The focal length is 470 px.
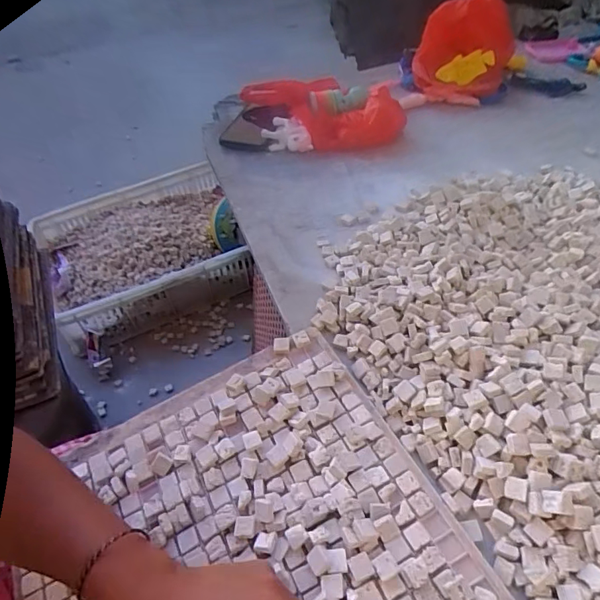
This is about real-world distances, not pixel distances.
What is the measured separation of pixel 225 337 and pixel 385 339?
0.70m

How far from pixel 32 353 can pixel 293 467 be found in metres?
0.38

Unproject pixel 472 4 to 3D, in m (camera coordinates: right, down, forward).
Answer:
(0.278, -0.477, 0.757)

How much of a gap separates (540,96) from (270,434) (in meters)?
0.76

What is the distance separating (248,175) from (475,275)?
1.198ft

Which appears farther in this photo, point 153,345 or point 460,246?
point 153,345

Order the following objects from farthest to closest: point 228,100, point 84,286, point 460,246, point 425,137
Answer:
point 84,286 → point 228,100 → point 425,137 → point 460,246

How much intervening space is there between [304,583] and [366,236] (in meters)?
0.39

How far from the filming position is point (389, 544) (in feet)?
1.16

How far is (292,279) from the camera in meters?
0.57

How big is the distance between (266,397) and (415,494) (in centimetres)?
15.6

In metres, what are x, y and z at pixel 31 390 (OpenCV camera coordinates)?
(-0.338, 0.114, 0.591)

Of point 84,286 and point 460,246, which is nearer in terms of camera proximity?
point 460,246

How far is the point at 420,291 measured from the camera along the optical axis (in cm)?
50.2

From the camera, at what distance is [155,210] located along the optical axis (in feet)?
4.03

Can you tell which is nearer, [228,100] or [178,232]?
[228,100]

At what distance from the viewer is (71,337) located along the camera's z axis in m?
1.05

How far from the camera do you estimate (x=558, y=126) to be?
0.75 meters

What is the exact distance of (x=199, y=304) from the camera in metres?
1.16

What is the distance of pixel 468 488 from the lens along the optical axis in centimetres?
38.4

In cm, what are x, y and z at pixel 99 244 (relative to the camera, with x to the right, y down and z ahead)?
(-47.5, -13.1, 111.3)

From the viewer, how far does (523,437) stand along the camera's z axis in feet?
1.25

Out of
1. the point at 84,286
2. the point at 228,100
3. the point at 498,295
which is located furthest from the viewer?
the point at 84,286
